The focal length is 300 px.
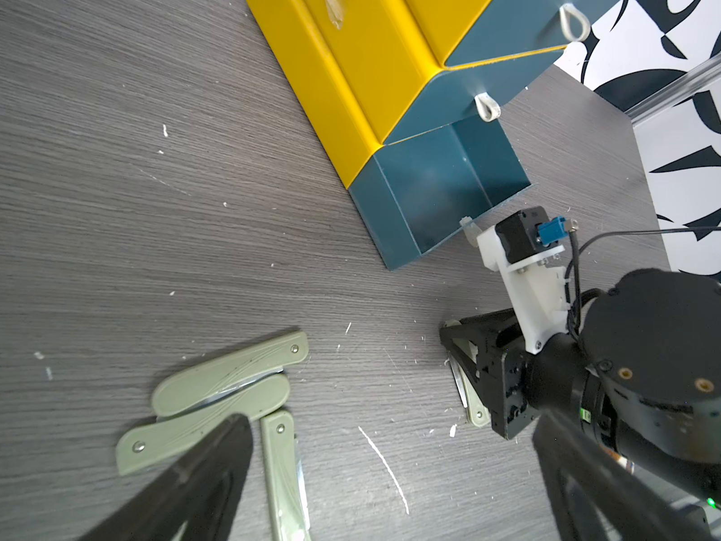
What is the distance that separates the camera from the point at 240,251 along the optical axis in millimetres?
249

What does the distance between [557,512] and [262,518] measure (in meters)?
0.202

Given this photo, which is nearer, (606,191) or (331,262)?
(331,262)

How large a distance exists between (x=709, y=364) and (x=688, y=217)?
781 millimetres

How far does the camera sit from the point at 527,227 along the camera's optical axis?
0.198m

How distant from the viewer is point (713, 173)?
55.7cm

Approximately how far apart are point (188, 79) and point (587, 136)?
0.657 metres

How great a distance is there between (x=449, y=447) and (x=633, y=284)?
215 mm

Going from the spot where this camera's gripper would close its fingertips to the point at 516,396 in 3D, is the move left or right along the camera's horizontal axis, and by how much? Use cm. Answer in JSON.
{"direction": "right", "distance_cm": 10.1}

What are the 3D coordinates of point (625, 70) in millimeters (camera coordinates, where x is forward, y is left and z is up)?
(596, -581, 411)

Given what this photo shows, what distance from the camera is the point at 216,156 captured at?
0.852ft

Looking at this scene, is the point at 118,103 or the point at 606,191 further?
the point at 606,191

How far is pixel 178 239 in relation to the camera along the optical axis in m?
0.235

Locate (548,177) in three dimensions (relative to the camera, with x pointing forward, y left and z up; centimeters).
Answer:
(45.3, -30.2, 13.9)

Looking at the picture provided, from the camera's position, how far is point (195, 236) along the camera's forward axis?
24.0 cm

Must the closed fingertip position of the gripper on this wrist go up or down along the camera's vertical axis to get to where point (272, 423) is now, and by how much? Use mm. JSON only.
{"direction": "down", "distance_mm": 54}

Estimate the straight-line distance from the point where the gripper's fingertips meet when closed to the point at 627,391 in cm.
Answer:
10.2

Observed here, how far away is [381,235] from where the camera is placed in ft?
0.920

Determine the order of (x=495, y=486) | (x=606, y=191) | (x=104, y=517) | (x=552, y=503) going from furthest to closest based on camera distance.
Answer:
(x=606, y=191) > (x=495, y=486) > (x=104, y=517) > (x=552, y=503)

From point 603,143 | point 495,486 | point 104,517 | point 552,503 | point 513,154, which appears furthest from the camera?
point 603,143

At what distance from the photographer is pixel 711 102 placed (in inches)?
22.38

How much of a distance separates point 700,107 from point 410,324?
2.783 feet

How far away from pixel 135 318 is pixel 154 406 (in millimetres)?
54

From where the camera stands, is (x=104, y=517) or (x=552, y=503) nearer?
(x=552, y=503)

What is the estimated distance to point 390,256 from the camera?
280mm

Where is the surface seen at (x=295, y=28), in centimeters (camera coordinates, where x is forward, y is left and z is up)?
(24.9, 5.2, 18.7)

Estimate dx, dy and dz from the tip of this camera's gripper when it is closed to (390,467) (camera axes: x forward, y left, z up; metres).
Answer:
(0.159, -0.017, -0.106)
